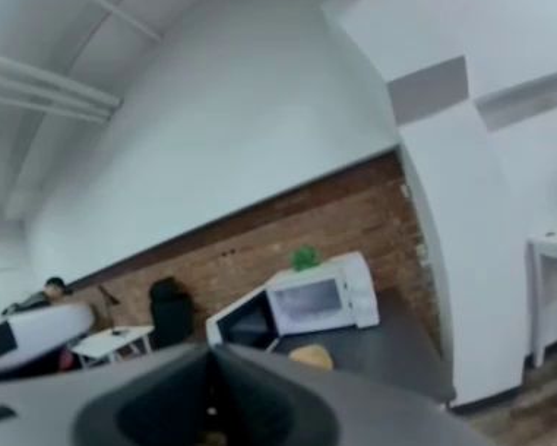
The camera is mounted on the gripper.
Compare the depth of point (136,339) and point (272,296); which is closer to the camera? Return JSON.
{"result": "point (272,296)"}

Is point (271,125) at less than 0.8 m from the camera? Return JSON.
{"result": false}

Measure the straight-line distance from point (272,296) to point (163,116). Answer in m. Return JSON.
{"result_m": 1.42}

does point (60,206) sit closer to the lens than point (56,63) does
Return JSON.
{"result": false}

